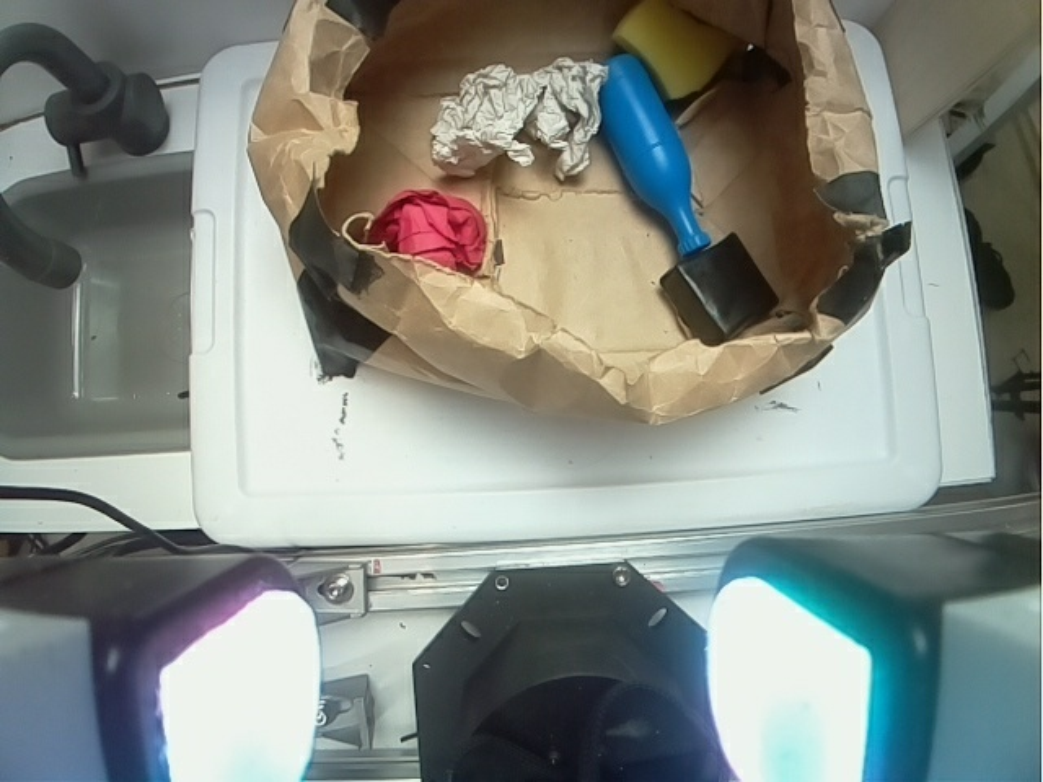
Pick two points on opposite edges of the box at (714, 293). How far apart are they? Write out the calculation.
Physical size ≈ 4.7 cm
Edge pixels: (680, 316), (756, 267)
Apparent size = √((756 - 680)² + (316 - 267)²) = 90 px
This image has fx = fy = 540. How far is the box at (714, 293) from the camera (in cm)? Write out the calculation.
Depth = focal length × physical size / apparent size = 540 × 4.7 / 90 = 28.2 cm
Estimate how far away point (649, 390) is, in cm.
18.3
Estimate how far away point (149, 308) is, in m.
0.302
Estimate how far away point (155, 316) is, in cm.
30.1
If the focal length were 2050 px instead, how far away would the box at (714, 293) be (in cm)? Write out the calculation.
Depth = focal length × physical size / apparent size = 2050 × 4.7 / 90 = 107.1 cm
